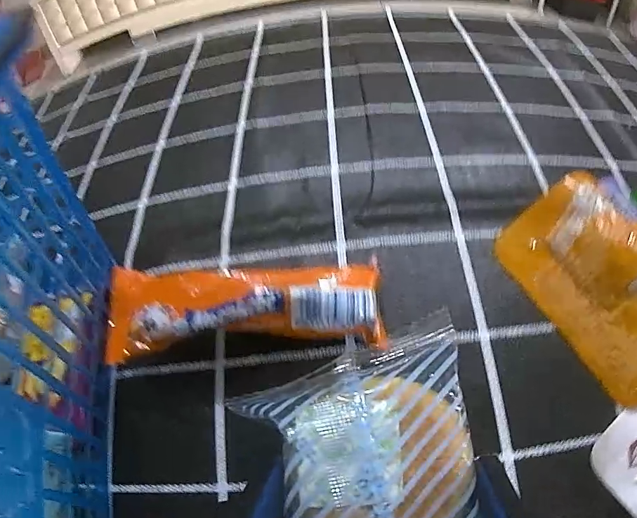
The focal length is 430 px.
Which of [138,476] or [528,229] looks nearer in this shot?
[138,476]

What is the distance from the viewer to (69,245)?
0.143 meters

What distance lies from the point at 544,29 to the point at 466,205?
0.766 feet

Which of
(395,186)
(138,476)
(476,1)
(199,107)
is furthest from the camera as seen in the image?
(476,1)

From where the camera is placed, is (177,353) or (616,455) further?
(177,353)

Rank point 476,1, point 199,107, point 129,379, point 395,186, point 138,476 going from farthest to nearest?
point 476,1, point 199,107, point 395,186, point 129,379, point 138,476

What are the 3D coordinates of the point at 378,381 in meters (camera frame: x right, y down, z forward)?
(0.015, 0.032, 0.108)

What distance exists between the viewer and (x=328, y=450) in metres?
0.095

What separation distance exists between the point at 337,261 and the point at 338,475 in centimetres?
9.8

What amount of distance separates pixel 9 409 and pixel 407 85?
249 mm

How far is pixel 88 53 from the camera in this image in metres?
1.423

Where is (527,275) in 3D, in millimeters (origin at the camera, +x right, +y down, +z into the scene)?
(83, 4, 159)

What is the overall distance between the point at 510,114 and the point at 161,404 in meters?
0.229

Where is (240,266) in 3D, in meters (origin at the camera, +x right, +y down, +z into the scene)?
(-0.033, 0.002, 0.181)

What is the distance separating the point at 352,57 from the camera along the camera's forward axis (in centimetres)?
26.8

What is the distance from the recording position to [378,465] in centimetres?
9.2

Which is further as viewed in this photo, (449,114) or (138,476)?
(449,114)

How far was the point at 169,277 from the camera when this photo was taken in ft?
0.493

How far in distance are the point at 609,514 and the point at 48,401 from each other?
0.634 feet

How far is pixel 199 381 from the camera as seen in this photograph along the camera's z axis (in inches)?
6.10

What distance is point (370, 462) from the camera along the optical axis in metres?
0.093

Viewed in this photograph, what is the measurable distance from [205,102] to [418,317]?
0.637ft

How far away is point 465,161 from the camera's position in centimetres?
20.1
